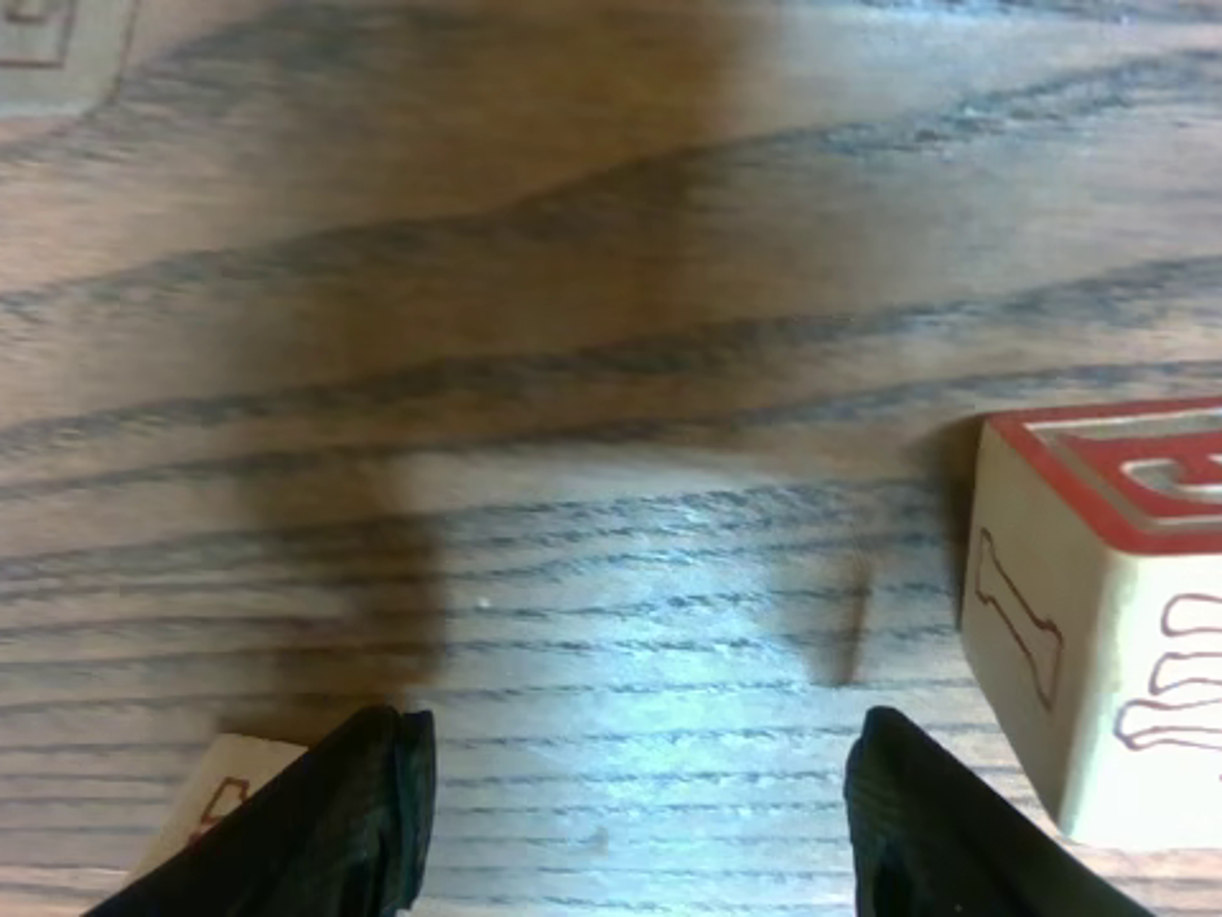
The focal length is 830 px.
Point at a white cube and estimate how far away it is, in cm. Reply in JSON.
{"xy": [1195, 610], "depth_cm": 6.3}
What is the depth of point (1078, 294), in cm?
8.3
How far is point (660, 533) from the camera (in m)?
0.097
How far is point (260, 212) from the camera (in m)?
0.084
